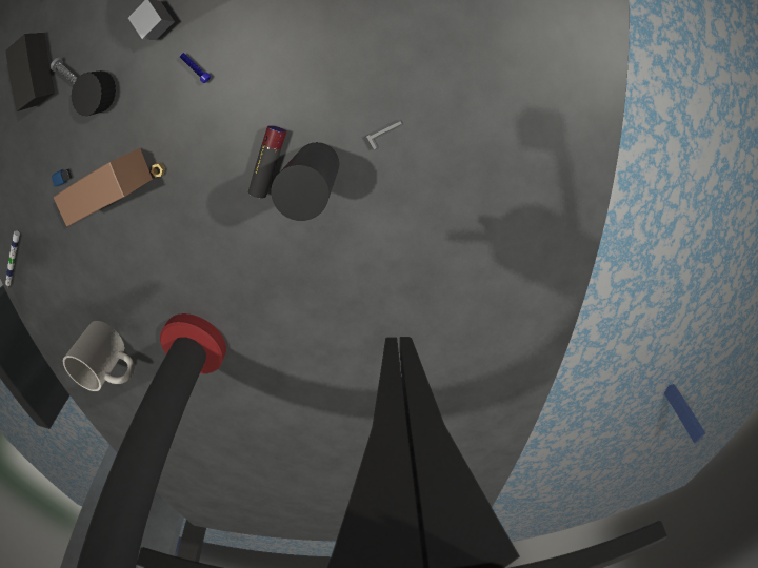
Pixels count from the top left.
Hey, is the battery near 266,161 within 30 centimeters of your fingertips right now? (Y/N)
Y
How far is the block near 151,19 in front of your fingers, counting only the direction they point? I need it in centimetres.
20.0 centimeters
Is the closest approach of the TCP's axis to the hex key near 380,133 within 2 centimeters? (Y/N)
N
How far in front of the end effector tip, along its axis, is the nut near 155,169? I need it in centimetres.
22.0 centimeters
Which side would I find the block near 151,19 on relative to my fingers, left or right?
Left
After going 8 centimeters forward, am I still short of pixel 299,210? (Y/N)
Y
How far must you still advance to be level with the bolt near 196,68? I need it in centimetres.
21.7 centimeters
